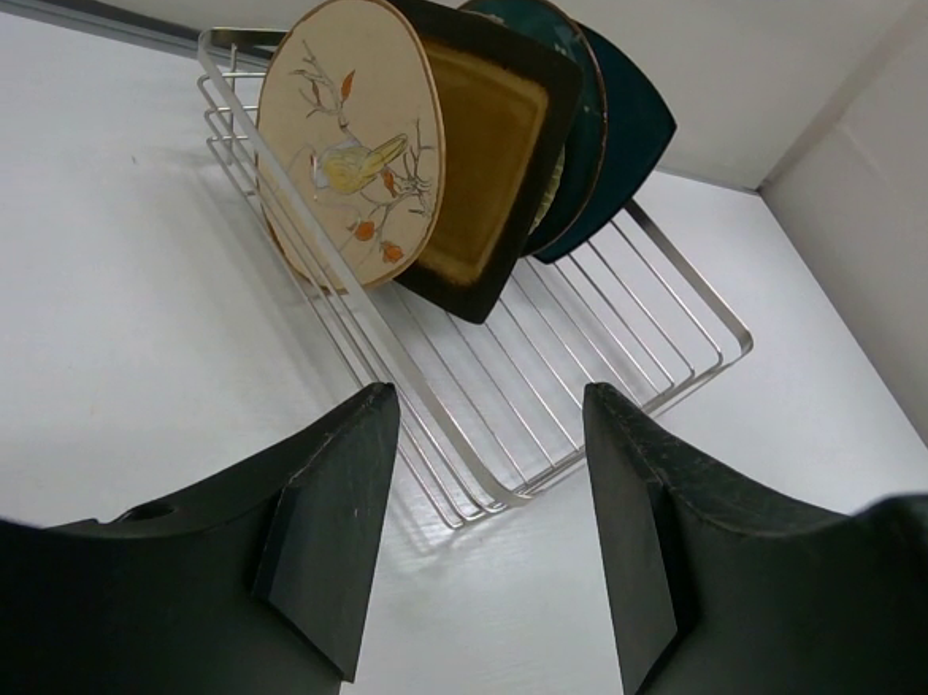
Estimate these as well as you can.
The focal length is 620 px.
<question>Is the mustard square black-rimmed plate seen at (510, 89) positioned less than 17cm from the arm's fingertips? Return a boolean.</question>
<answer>false</answer>
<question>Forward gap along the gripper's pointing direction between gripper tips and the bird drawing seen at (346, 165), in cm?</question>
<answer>around 26.1cm</answer>
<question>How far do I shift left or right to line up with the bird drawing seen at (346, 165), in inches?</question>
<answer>4.1in left</answer>
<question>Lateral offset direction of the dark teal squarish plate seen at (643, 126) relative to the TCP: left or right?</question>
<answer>right</answer>
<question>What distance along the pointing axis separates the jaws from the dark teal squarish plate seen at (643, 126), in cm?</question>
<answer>around 36.4cm</answer>
